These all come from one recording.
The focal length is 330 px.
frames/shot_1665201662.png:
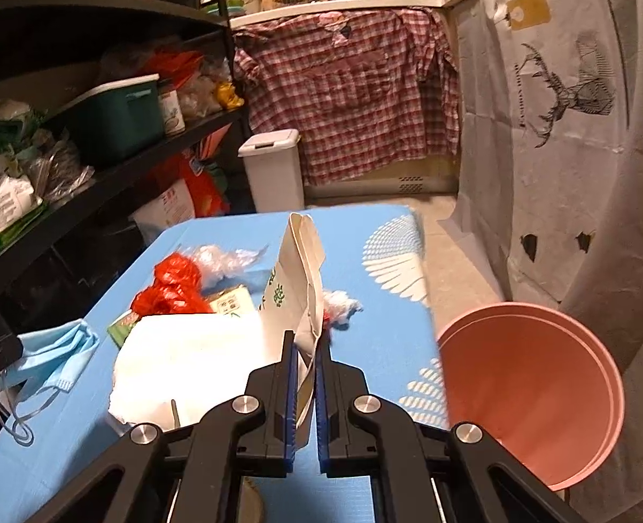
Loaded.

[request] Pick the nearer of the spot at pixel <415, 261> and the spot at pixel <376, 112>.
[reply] The spot at pixel <415, 261>
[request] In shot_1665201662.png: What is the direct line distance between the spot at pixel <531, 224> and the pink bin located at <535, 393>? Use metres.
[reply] About 0.332 meters
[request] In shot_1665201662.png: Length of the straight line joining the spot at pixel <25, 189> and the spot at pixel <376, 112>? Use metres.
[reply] About 1.127 meters
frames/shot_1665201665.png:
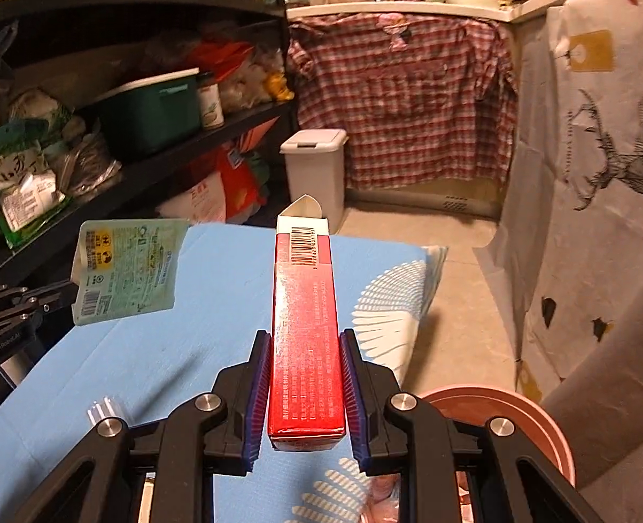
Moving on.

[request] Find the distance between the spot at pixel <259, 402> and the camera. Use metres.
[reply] About 0.085 meters
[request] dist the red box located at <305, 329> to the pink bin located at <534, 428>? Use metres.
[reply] About 0.365 meters
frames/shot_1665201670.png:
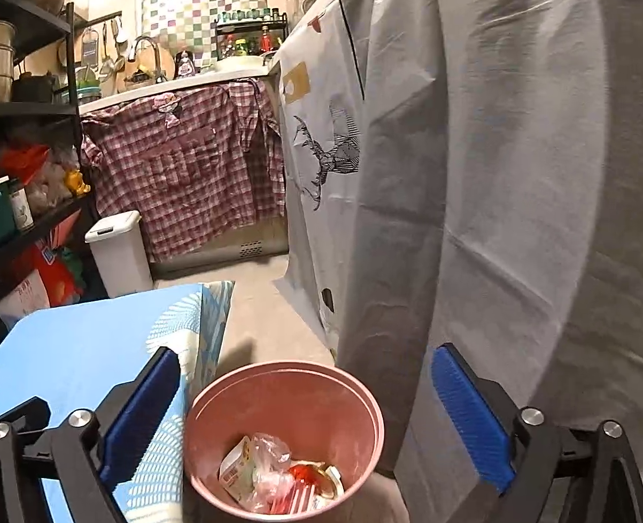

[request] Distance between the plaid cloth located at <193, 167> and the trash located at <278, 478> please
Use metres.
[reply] About 1.135 meters
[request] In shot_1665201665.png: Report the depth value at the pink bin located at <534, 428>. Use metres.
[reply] About 0.298 meters
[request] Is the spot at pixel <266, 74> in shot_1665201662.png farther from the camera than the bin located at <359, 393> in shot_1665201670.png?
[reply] Yes
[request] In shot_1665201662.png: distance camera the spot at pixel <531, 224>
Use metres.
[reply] About 0.554 meters
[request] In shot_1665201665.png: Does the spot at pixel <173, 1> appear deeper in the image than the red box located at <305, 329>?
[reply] Yes
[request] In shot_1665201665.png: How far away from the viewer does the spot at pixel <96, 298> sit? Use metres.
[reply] About 0.231 meters
